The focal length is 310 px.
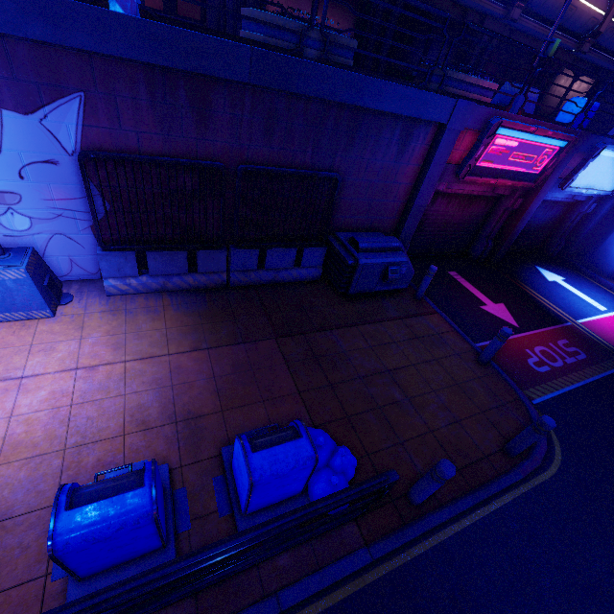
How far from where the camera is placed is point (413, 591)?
12.9ft

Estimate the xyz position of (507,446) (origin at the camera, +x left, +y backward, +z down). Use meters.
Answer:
(-3.61, -5.51, 2.50)

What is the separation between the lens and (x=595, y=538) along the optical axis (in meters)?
4.91

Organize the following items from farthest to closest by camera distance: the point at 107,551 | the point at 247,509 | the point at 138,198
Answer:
the point at 138,198 → the point at 247,509 → the point at 107,551

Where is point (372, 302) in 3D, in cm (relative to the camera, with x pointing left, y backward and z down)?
(-178, -833, -12)

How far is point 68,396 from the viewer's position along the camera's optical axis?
4734mm

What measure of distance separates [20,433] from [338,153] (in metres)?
7.63

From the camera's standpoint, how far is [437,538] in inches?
175

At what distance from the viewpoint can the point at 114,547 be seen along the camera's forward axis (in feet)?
9.80

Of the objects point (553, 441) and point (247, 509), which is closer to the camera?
point (247, 509)

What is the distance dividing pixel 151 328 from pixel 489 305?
9.76m

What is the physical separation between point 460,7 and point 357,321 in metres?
13.2

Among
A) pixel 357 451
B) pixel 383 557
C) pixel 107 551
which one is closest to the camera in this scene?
pixel 107 551

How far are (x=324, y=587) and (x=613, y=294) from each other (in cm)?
1584

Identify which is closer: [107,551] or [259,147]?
[107,551]

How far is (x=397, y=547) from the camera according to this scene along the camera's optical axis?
4102mm

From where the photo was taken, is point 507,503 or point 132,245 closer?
point 507,503

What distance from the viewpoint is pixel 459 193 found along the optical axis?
33.2 ft

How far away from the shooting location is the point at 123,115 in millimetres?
5207

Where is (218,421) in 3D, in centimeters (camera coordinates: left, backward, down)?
(142, -492, 184)

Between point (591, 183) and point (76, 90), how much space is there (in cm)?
1539

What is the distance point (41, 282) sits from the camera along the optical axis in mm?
5672

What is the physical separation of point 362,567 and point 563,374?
7.36m
